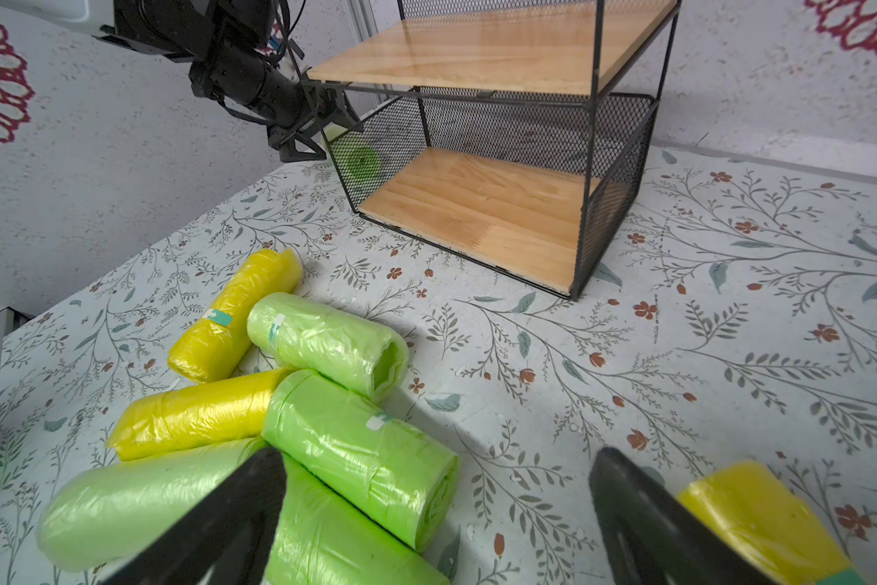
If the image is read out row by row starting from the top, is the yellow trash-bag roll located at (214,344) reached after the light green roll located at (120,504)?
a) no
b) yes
a
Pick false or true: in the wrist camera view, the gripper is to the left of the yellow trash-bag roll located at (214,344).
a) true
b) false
b
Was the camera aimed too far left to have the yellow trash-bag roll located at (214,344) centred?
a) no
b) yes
a
